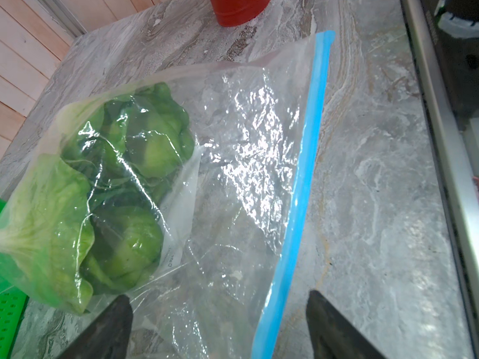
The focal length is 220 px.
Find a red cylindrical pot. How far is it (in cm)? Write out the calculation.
Pixel: (237, 0)
Edges: (211, 3), (268, 3)
Apparent size = 268 - 211 = 57 px
Physical size ≈ 8.5 cm
Distance = focal length * physical size / apparent size = 220 * 8.5 / 57 = 32.8 cm
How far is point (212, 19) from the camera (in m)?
0.370
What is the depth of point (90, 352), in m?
0.066
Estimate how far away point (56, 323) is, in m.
0.236
